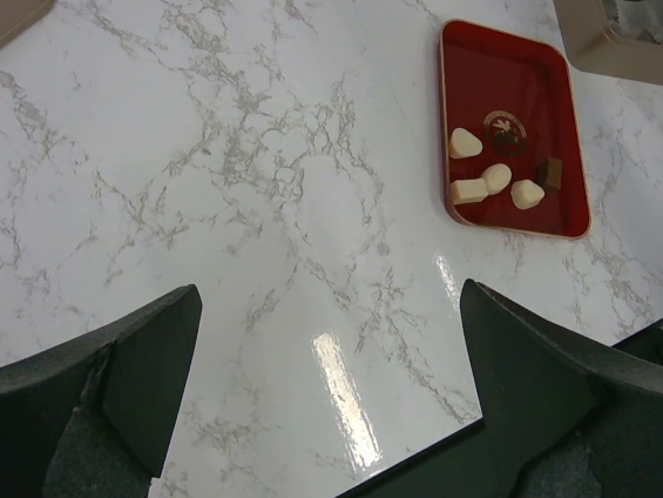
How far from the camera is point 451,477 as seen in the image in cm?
37.5

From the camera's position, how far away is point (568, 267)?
0.473 metres

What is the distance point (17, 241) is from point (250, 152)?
191 mm

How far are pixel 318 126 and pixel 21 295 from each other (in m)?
0.276

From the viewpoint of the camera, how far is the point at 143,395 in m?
0.106

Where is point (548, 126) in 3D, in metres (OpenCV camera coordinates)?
(0.247, -0.140, 0.516)

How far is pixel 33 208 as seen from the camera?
13.42 inches

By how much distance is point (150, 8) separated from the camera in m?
0.412

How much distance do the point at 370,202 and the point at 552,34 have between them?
14.04 inches

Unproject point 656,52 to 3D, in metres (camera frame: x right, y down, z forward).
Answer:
(0.384, -0.232, 0.530)

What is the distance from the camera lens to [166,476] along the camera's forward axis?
32.2cm

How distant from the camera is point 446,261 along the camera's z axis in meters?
0.432

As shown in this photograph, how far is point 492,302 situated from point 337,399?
274 mm

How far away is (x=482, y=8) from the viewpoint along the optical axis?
1.765 feet

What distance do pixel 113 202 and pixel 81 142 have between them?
0.185 feet

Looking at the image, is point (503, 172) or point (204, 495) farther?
point (503, 172)

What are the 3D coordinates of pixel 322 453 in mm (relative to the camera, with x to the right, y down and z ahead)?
(-7, 157, 356)

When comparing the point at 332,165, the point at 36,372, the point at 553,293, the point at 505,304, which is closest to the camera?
the point at 36,372

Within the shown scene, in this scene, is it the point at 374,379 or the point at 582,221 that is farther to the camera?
the point at 582,221

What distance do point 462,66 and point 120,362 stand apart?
1.650 ft

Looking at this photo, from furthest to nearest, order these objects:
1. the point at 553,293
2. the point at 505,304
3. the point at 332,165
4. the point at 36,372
1. the point at 553,293
2. the point at 332,165
3. the point at 505,304
4. the point at 36,372

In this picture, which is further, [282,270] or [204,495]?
[282,270]

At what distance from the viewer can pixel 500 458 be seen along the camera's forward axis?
0.116 meters
